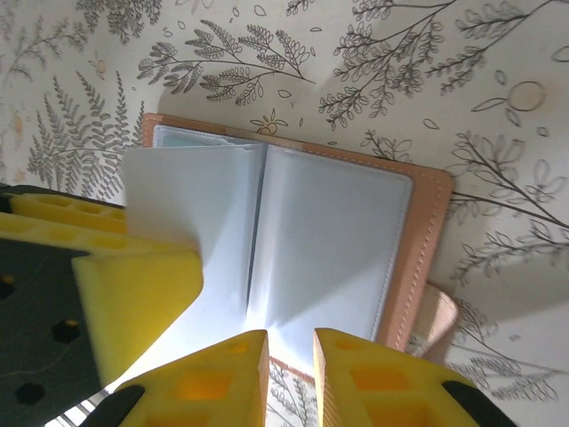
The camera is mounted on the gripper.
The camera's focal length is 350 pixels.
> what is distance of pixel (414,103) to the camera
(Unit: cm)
About 12.1 centimetres
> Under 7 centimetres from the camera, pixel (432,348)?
No
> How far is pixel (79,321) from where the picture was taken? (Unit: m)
About 0.083 metres
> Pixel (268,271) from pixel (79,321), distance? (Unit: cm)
About 8.5 centimetres
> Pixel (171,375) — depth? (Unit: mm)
About 67 millimetres
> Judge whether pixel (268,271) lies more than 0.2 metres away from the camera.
No
